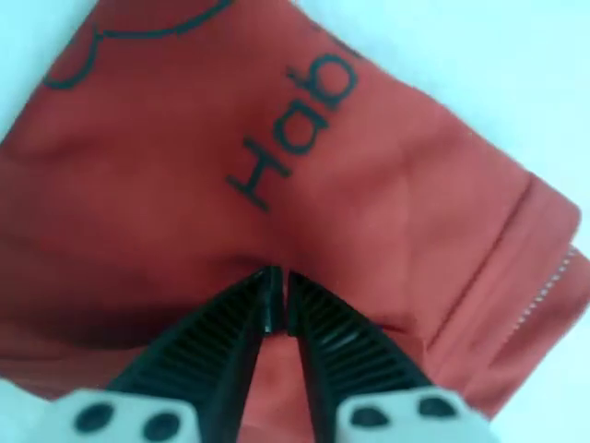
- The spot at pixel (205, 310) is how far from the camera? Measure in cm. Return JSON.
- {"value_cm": 10.6}
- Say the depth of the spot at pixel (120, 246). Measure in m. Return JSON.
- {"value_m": 0.131}
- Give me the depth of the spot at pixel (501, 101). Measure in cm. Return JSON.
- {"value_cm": 14.3}
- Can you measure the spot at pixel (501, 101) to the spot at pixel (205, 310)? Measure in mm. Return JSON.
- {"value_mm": 119}
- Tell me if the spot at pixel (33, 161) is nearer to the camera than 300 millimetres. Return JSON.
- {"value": true}
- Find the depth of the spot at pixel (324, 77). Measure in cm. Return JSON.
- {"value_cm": 12.3}
